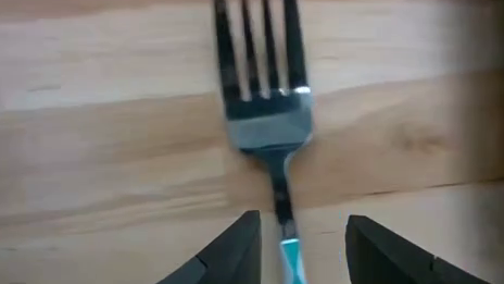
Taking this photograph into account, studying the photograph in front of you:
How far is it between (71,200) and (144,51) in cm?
5.9

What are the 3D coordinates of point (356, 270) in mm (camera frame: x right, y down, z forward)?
(28, 35, 91)

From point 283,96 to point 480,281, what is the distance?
0.248 ft

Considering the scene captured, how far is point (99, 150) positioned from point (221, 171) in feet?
0.138

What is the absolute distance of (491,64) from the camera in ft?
0.377

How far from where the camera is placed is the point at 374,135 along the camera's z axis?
12.0 cm

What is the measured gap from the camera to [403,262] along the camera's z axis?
69mm

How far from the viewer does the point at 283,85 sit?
0.116 m

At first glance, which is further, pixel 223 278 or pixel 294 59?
pixel 294 59

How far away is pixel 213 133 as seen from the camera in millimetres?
121

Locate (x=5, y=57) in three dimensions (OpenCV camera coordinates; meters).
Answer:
(-0.078, -0.027, 0.118)

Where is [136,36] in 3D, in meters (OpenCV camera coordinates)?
(-0.037, -0.033, 0.116)

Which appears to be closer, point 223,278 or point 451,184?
point 223,278

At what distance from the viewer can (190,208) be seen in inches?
4.96

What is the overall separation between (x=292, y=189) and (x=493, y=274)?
0.286ft

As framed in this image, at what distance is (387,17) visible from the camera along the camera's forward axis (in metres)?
0.114

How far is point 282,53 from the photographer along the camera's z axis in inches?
4.53

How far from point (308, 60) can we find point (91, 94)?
2.84 inches

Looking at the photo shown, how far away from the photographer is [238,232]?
0.290ft
